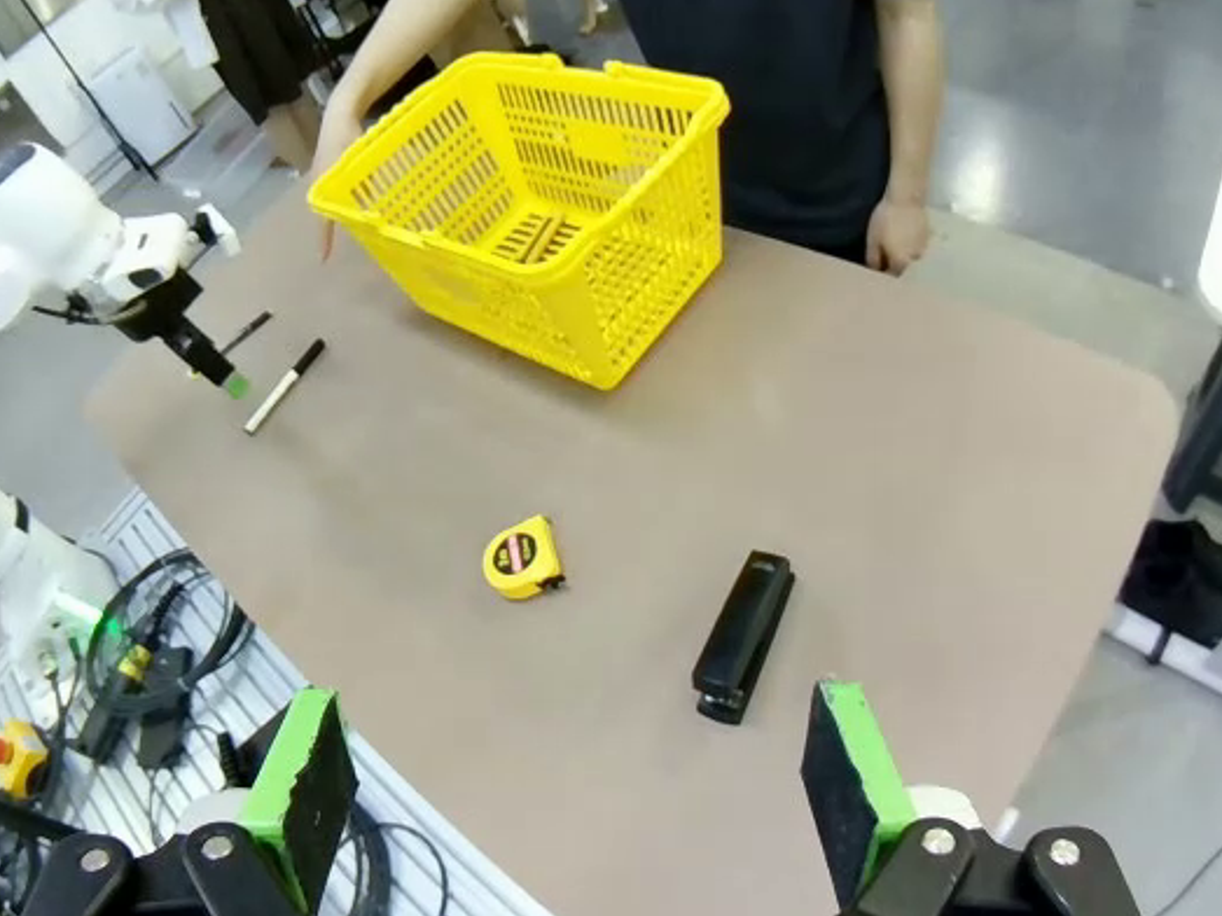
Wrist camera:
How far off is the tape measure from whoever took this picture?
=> 26.0 inches
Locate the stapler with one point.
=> (744, 634)
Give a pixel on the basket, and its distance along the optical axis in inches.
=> (531, 209), 37.5 inches
